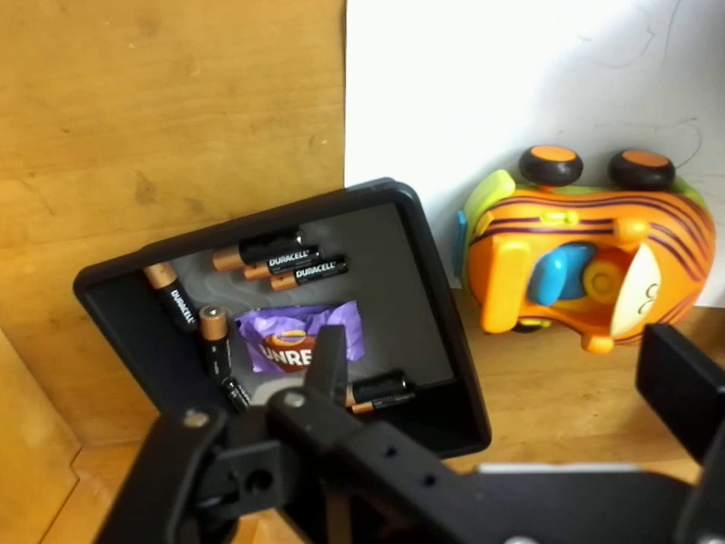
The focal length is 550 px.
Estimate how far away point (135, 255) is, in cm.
25.4
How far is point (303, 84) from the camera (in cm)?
25.7
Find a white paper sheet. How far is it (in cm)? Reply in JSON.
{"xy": [598, 76], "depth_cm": 25.1}
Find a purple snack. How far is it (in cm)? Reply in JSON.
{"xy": [279, 329], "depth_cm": 30.4}
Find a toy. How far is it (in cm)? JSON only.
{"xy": [585, 258], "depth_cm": 25.0}
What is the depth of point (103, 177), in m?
0.284
